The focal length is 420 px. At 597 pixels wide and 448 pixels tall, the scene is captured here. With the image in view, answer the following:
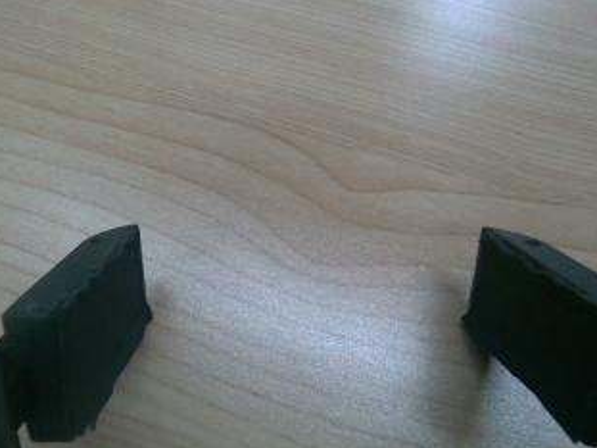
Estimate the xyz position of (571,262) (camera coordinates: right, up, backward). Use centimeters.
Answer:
(4.7, -0.7, -7.4)

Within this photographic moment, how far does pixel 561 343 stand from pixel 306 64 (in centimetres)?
11.4

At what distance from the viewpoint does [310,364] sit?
0.318 feet

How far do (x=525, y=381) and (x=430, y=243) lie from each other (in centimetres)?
4.5

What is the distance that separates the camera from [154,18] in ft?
0.51

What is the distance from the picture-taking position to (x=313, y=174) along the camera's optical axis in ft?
0.41

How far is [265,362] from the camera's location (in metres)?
0.10

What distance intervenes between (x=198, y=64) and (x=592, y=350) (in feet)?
0.44

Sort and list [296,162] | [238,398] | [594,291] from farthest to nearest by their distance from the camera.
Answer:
[296,162]
[238,398]
[594,291]

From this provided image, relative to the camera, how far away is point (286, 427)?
0.09 m

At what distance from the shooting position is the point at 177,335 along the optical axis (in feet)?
0.32

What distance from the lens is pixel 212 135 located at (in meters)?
0.13

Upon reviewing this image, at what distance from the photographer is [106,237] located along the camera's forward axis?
79 mm

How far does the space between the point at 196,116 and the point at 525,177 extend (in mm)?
102

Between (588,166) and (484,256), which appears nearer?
(484,256)

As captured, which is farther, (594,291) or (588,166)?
(588,166)

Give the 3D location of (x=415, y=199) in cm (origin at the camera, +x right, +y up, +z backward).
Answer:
(3.3, 0.7, -12.1)

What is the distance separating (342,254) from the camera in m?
0.11

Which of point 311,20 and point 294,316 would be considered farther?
point 311,20

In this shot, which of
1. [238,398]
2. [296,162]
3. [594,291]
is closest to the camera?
[594,291]

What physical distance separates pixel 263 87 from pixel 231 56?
0.062 ft

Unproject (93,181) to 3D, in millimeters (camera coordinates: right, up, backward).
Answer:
(-60, 12, -117)

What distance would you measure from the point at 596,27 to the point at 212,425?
0.632 feet
